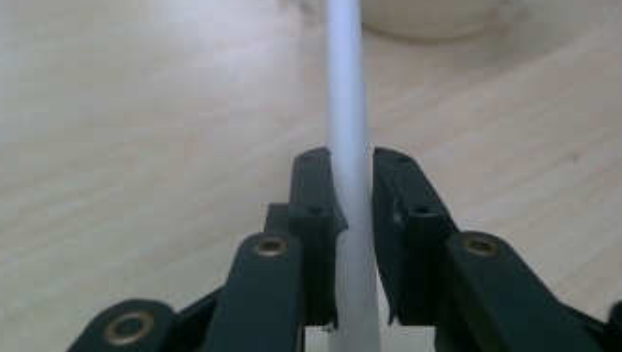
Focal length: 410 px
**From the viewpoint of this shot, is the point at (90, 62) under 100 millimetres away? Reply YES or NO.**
NO.

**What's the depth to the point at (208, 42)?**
About 272 millimetres.

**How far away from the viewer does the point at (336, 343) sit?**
About 87 millimetres.

